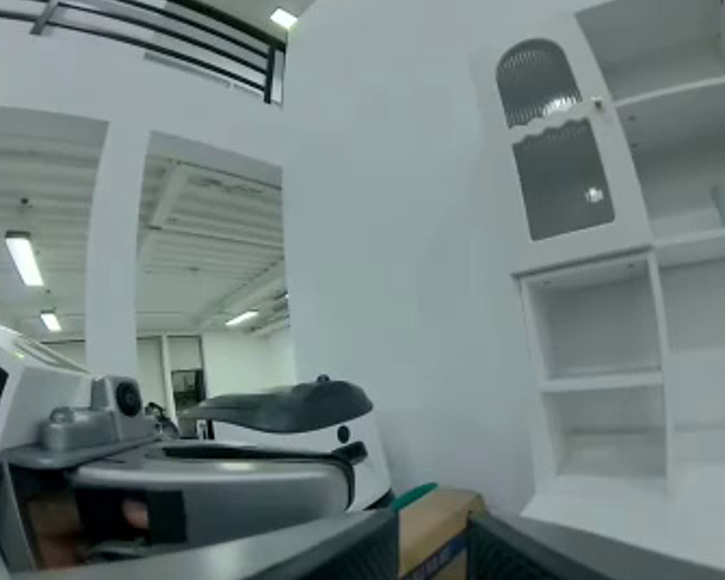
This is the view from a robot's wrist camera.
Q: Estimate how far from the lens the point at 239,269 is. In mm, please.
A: 4039mm.
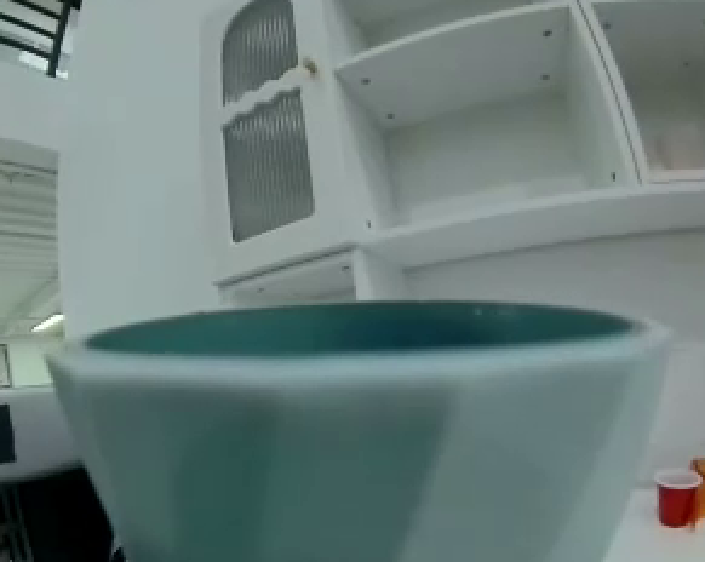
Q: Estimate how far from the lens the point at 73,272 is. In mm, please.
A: 1434mm.
